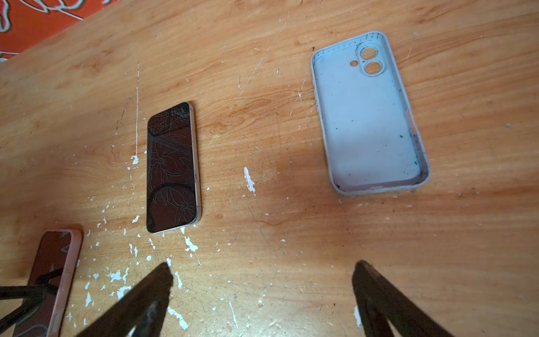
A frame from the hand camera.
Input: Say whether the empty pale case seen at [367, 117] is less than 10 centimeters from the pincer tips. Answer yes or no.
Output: No.
